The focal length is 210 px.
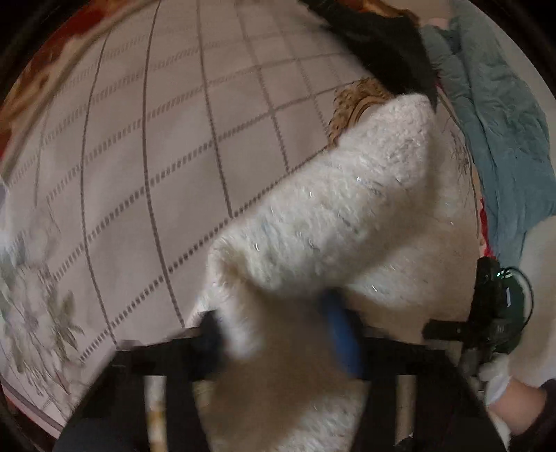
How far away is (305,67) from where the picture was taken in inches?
7.68

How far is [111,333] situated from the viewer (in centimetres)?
11.2

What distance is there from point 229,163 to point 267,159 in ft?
0.107

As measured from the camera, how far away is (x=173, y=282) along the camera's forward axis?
0.136 meters

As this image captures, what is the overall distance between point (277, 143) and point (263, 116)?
0.031m

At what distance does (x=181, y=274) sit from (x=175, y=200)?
54 millimetres

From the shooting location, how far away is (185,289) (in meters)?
0.139

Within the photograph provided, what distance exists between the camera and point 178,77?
14.6cm

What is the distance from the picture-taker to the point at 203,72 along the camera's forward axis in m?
0.155

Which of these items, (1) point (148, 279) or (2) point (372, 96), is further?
(2) point (372, 96)

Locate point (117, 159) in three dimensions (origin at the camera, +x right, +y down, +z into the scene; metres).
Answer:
(-0.128, -0.062, 0.127)

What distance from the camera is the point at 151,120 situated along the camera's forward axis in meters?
0.138

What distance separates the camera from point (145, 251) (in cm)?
13.1

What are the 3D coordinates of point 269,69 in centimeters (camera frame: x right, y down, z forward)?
(-0.9, -18.2, 17.9)

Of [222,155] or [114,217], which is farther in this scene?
[222,155]

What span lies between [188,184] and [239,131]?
0.064 m

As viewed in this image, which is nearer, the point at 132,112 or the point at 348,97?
the point at 132,112
